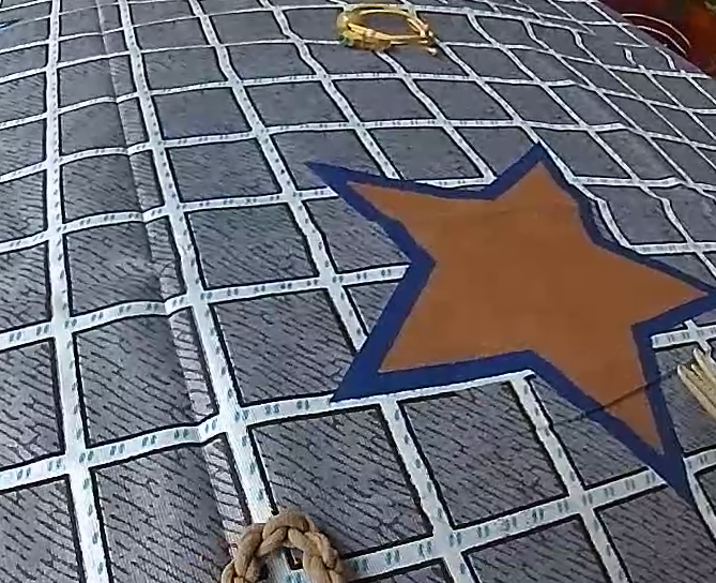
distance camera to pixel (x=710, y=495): 16.4 cm
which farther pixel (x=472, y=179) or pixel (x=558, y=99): pixel (x=558, y=99)
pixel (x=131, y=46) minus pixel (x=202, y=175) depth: 7.8 cm
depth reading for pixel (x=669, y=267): 23.7 cm
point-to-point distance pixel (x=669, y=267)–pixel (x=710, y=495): 10.0 cm
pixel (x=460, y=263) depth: 21.2 cm
